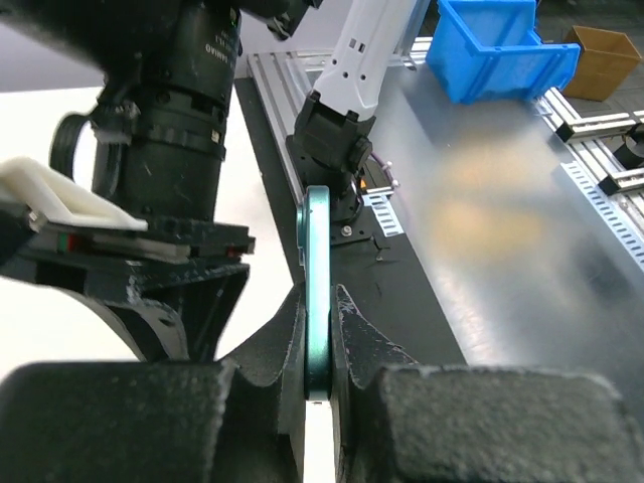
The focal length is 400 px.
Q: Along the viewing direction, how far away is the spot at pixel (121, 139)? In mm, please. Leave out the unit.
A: 164
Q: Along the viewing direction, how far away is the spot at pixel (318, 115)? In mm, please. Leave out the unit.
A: 430
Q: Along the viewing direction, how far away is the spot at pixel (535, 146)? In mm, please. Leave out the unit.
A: 689
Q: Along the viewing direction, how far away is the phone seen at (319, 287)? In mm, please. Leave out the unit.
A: 116
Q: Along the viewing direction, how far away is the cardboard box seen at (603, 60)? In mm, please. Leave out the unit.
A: 2338
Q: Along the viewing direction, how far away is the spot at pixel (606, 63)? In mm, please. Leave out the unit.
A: 2356
